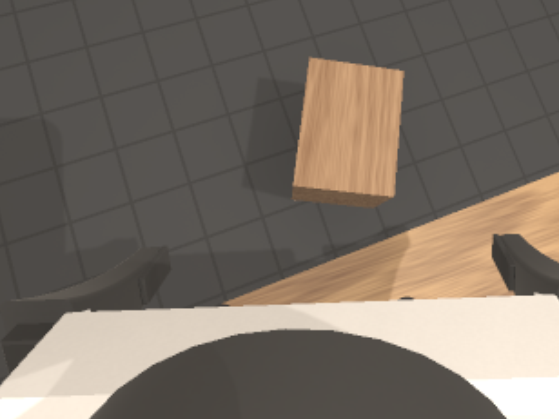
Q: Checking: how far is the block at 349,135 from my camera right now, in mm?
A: ~152mm
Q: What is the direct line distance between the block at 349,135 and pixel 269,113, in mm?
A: ~50mm
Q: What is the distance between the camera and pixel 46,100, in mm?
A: ~195mm
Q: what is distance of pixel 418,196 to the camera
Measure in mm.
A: ~190mm
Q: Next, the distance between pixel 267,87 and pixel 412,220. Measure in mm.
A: ~75mm
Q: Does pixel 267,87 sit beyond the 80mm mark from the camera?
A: yes
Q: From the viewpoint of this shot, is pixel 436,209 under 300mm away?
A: yes
